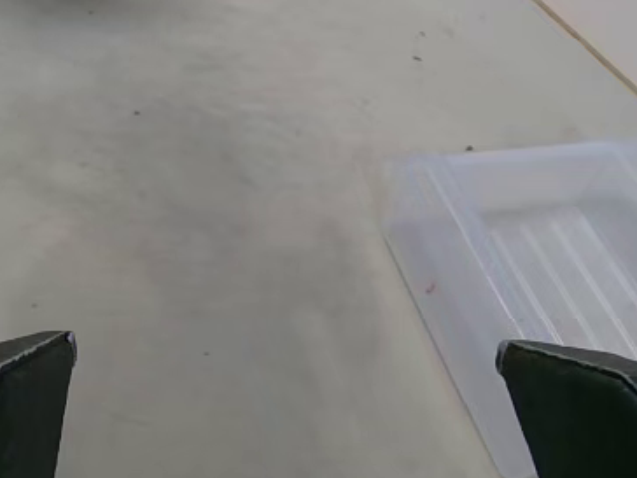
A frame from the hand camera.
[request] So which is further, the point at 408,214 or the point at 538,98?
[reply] The point at 538,98
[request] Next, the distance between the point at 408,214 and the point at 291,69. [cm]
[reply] 7.8cm
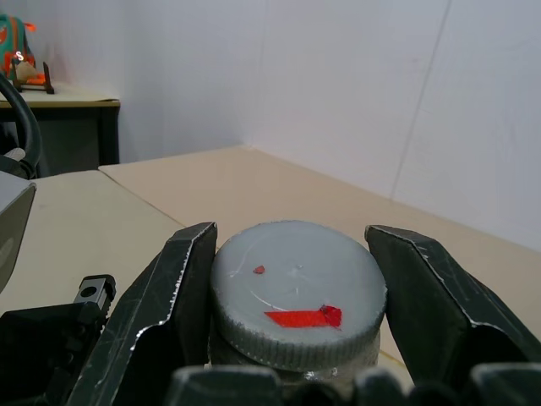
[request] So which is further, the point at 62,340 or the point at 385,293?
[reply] The point at 62,340
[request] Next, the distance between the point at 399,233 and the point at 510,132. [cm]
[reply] 62.5cm
